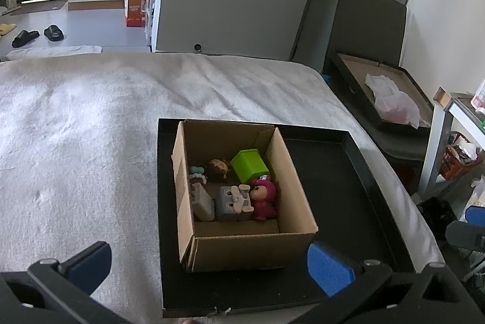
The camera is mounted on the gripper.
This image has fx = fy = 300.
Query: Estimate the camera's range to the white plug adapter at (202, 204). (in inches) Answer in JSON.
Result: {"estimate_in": 15.9}
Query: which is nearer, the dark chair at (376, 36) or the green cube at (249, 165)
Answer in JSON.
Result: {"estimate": "green cube"}
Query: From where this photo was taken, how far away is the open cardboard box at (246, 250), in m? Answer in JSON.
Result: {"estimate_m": 0.337}
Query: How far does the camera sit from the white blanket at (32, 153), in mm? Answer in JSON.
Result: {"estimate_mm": 473}
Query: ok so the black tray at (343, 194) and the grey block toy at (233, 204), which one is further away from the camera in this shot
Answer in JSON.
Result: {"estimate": "black tray"}
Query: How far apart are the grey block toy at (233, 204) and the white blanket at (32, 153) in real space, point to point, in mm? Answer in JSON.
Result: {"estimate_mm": 365}
